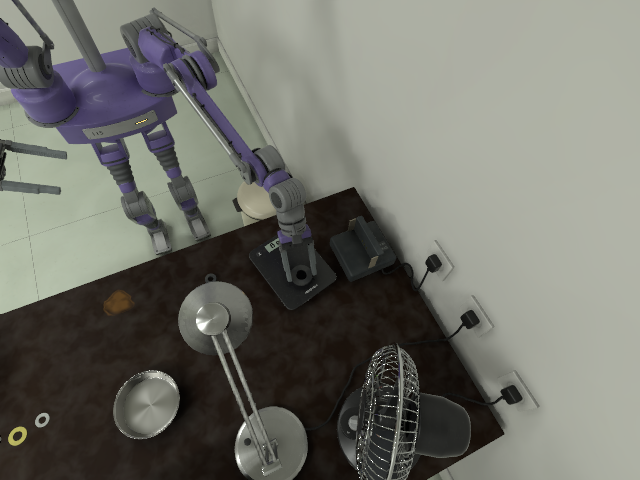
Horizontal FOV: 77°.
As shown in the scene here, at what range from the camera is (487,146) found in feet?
2.383

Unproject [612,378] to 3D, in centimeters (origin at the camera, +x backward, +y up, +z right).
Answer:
(-65.3, -22.3, 47.1)

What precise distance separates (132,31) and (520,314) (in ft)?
4.200

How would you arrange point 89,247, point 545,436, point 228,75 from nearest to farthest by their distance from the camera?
point 545,436
point 89,247
point 228,75

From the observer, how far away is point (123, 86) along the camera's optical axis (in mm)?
1345

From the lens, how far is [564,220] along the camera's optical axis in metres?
0.628

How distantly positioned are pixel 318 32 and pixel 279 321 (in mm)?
859

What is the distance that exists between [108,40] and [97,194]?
98.6cm

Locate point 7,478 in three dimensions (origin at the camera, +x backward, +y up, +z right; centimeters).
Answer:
(-90.1, -53.0, -69.5)

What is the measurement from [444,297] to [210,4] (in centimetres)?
239.0

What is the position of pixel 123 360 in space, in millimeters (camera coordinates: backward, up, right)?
(-1033, -307, -501)

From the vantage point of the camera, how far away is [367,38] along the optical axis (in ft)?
3.187

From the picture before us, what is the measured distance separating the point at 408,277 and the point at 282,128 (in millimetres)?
1156

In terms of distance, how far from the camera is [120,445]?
94.1 centimetres

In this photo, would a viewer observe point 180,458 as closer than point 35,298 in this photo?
Yes

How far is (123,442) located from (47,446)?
0.170m

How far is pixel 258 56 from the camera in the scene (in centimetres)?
194.6

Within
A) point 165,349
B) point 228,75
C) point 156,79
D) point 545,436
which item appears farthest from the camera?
point 228,75

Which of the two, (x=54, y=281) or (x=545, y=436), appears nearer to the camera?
(x=545, y=436)

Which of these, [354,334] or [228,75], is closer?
[354,334]

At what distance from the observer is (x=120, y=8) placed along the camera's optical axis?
2.321 m

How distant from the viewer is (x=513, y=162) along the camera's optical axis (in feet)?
2.240

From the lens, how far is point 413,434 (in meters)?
0.709
